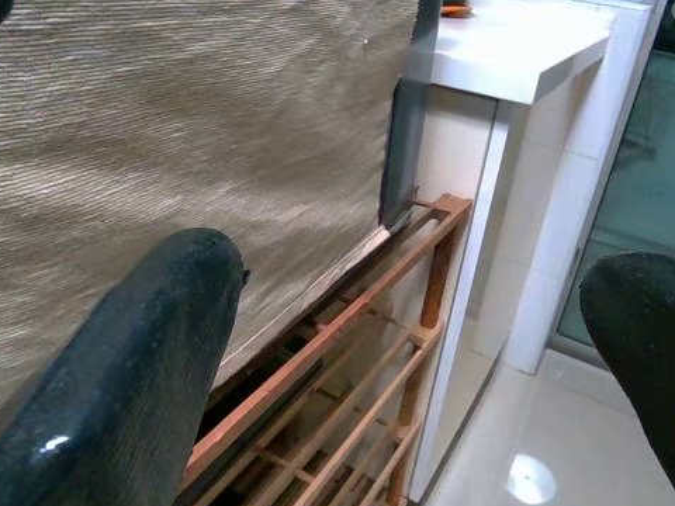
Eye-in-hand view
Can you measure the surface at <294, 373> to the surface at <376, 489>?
My estimate is 49.4cm.
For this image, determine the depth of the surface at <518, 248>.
89.7cm or so.
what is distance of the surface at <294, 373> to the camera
41.5cm or so.
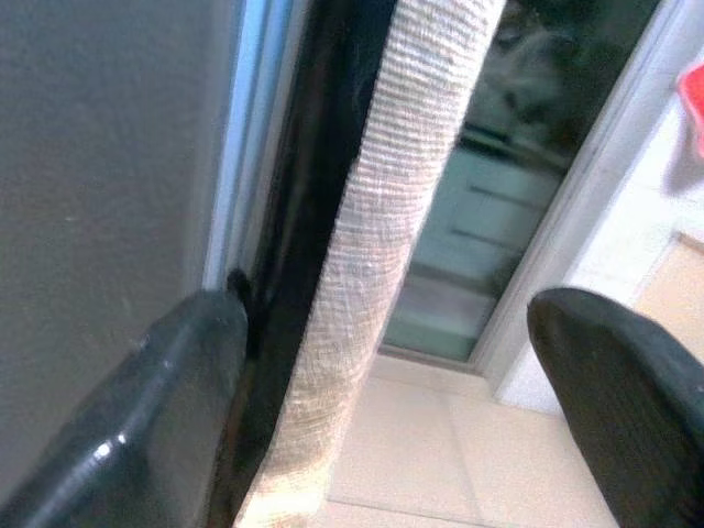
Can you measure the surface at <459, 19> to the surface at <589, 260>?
My estimate is 112.7cm.
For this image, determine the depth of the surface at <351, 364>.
10.1cm or so.
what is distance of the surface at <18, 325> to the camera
10.0cm or so.
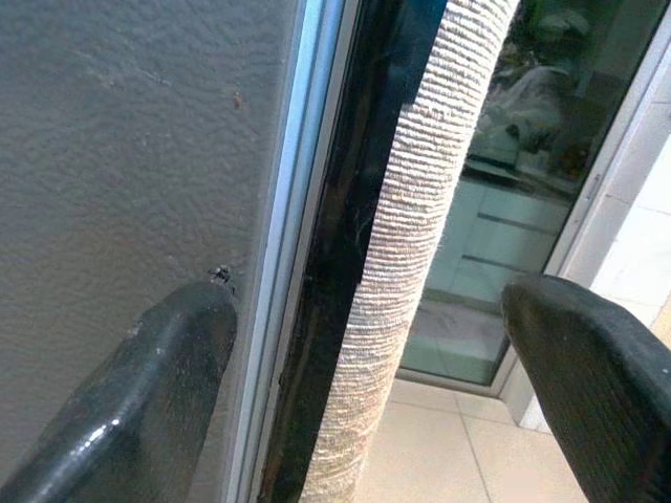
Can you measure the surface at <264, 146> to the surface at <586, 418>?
My estimate is 8.8cm.
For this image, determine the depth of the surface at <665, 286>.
99.9cm or so.
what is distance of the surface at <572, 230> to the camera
104.5cm or so.
